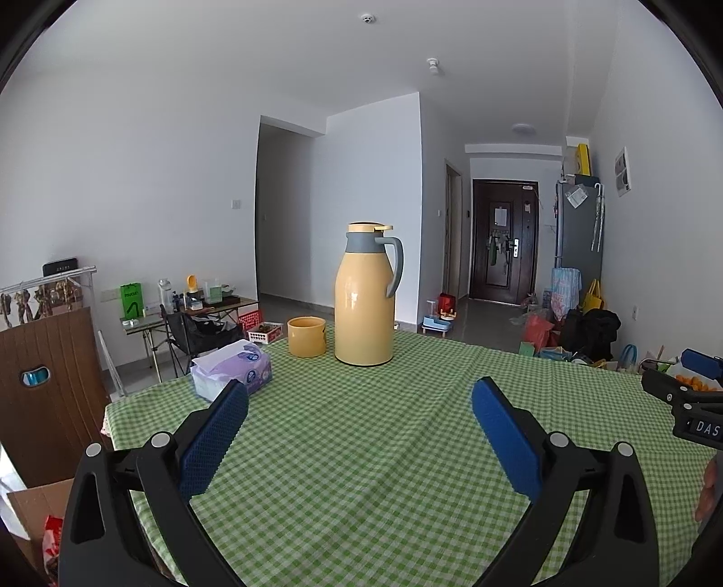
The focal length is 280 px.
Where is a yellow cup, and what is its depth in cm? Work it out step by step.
Location: (306, 337)
Endpoints: (288, 337), (325, 336)
Apparent span = sqrt((325 - 288)**2 + (337 - 336)**2) = 37 px
Physical span ~ 8.8 cm
Distance from the camera = focal length * physical span / apparent span = 280 * 8.8 / 37 = 66.6 cm
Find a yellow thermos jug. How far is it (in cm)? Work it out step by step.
Location: (365, 296)
Endpoints: (358, 366), (375, 222)
Apparent span = sqrt((375 - 358)**2 + (366 - 222)**2) = 145 px
Physical span ~ 30.8 cm
Distance from the camera = focal length * physical span / apparent span = 280 * 30.8 / 145 = 59.5 cm
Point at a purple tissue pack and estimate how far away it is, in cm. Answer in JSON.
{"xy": [233, 368], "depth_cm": 44.7}
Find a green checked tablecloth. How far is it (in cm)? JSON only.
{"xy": [362, 474], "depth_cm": 29.7}
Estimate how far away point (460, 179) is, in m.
3.820
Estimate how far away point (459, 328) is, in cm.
317.1
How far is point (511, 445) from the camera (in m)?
0.078
